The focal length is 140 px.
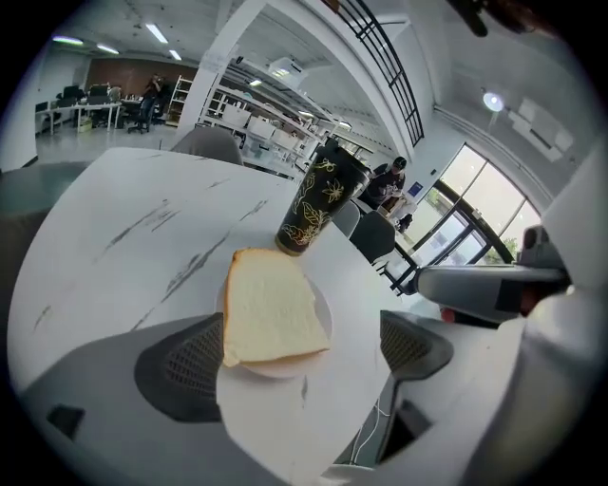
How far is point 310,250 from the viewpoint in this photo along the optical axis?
302 mm

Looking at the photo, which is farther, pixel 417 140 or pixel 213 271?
pixel 417 140

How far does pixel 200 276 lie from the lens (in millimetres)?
143

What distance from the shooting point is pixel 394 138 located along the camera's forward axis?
260.7cm

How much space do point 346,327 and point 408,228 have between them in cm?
475.2

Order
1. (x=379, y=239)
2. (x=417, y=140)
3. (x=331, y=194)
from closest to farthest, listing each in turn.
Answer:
(x=331, y=194) < (x=379, y=239) < (x=417, y=140)

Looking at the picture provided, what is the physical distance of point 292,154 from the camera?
216.9 cm

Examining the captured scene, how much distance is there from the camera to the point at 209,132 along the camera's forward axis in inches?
19.78

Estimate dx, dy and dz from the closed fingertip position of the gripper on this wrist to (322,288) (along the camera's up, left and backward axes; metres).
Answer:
(-0.025, -0.023, -0.129)

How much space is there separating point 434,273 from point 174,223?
11.93 inches

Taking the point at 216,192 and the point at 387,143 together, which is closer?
the point at 216,192

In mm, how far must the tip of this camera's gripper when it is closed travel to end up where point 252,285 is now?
71

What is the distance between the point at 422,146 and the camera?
303.7cm

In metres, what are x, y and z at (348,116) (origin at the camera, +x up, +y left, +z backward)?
(3.443, -1.176, -3.048)

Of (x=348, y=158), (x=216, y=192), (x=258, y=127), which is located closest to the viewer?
(x=348, y=158)

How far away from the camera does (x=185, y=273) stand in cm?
13.3

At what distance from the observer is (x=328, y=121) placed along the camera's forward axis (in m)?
2.099

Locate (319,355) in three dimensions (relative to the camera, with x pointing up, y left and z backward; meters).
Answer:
(-0.139, -0.018, -0.149)

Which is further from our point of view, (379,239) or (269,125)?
(269,125)

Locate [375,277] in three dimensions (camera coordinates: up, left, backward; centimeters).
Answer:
(-9.8, -19.8, -37.1)

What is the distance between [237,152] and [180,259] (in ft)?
2.288

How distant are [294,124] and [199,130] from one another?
1.808 m

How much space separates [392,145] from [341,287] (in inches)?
171.63

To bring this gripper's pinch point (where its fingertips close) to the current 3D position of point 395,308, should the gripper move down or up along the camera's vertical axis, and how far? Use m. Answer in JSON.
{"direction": "down", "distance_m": 0.113}

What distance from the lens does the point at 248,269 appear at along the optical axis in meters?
0.153

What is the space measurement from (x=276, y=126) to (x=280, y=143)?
0.861 feet

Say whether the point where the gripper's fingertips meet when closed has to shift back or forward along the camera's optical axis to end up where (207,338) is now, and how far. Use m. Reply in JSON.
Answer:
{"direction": "back", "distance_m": 0.057}
